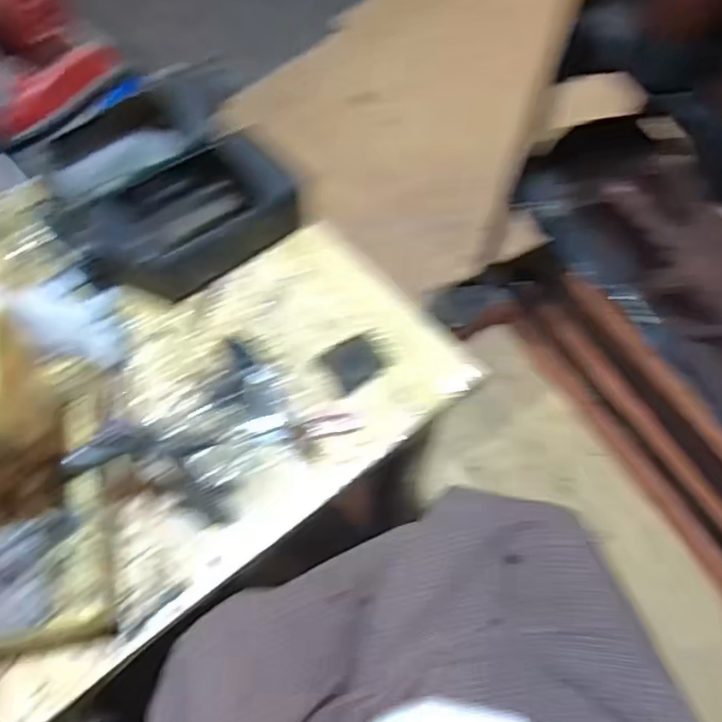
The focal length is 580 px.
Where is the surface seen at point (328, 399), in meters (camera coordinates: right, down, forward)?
(-0.030, 0.036, 0.526)

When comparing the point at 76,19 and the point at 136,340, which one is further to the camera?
the point at 76,19

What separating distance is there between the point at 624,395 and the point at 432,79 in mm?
858

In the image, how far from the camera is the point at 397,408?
0.52 metres

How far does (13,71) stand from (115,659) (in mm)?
878

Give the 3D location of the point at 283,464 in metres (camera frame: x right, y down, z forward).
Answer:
(-0.067, 0.090, 0.496)

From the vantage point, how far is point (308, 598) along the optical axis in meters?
0.47

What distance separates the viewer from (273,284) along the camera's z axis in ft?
1.98

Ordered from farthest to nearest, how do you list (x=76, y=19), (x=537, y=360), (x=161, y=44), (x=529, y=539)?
(x=161, y=44) → (x=76, y=19) → (x=537, y=360) → (x=529, y=539)

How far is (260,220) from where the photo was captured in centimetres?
59.9

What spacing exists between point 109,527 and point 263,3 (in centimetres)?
135.2

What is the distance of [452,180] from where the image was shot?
1.45m

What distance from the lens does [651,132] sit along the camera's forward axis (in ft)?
2.73

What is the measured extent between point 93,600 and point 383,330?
33.0 cm

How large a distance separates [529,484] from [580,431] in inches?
5.04

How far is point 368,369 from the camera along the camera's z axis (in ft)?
1.76

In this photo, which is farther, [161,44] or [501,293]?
[161,44]

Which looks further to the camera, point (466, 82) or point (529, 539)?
point (466, 82)

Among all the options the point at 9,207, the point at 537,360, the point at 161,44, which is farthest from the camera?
the point at 161,44

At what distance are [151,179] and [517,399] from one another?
0.73m

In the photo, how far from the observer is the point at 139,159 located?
0.67 m

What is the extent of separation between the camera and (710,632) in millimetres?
989

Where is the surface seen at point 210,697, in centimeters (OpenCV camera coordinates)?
(-11.5, 25.8, 42.0)
